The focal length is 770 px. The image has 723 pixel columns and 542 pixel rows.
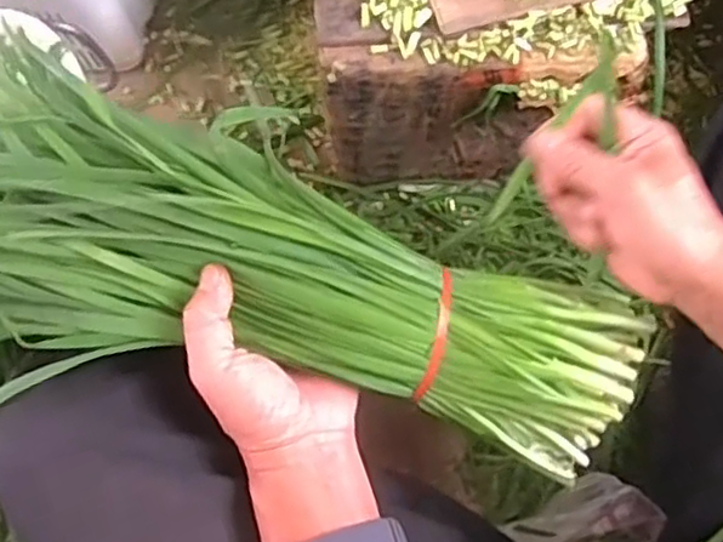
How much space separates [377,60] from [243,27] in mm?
412

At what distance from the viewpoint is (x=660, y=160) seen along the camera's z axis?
0.409m

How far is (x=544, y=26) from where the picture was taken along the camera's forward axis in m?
0.739

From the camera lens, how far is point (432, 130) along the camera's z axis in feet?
2.798

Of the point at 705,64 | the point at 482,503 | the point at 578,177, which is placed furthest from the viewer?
the point at 705,64

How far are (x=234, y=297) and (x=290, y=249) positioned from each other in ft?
0.139

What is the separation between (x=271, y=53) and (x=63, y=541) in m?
0.773

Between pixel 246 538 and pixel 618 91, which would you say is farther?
pixel 618 91

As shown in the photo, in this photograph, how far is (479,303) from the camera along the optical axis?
0.449m

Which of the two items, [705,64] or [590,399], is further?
[705,64]

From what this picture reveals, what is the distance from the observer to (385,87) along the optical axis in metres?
0.772

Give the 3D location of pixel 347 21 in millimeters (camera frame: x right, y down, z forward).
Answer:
(-11, -241, 743)

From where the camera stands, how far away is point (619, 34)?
74.2 centimetres

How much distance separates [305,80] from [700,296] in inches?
28.51

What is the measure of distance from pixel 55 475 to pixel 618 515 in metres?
0.456

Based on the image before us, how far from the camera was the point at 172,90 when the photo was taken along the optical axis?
1072 millimetres

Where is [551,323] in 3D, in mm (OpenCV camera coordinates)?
(114, 31, 452)

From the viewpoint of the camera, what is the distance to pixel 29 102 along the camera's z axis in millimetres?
466

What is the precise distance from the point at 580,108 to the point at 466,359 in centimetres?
15.8

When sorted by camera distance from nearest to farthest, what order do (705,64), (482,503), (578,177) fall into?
(578,177) → (482,503) → (705,64)

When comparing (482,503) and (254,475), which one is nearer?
(254,475)

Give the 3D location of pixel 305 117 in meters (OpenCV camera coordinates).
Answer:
(-0.070, -0.202, 1.019)

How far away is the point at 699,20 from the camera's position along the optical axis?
1.048 meters
